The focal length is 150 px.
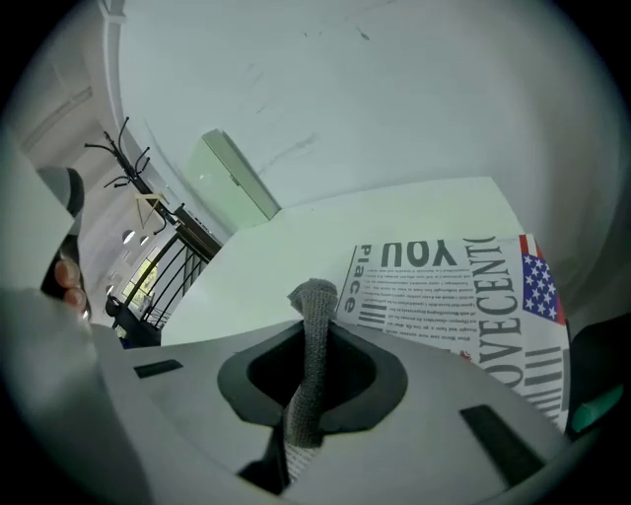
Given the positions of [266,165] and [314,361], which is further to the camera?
[266,165]

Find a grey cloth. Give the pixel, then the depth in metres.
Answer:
[313,296], 0.098 metres

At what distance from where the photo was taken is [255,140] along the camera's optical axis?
1.036 ft

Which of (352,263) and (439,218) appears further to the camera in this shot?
(439,218)

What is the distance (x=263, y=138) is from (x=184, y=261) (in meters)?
4.03

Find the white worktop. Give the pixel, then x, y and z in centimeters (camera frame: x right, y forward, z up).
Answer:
[266,275], at (-9.6, 27.5, -4.9)

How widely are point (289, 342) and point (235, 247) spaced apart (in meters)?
0.49

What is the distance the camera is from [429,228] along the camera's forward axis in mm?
160

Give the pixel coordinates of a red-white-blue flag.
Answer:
[541, 284]

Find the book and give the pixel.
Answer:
[462, 286]

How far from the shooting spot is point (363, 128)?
0.685 ft

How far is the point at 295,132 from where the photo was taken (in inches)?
10.44

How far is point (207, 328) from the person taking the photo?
26.0 centimetres

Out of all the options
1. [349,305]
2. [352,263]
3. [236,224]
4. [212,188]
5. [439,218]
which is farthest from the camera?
[236,224]

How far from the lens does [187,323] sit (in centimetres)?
32.0

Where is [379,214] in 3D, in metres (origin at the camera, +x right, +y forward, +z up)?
(0.100, 0.226, 0.057)

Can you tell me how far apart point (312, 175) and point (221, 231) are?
1.00m

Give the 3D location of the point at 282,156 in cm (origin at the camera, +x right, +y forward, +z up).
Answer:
(-8.4, 32.6, 22.8)

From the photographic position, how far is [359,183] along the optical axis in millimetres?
294

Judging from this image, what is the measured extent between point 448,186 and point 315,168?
10.35 inches

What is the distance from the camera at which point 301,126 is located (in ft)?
0.82
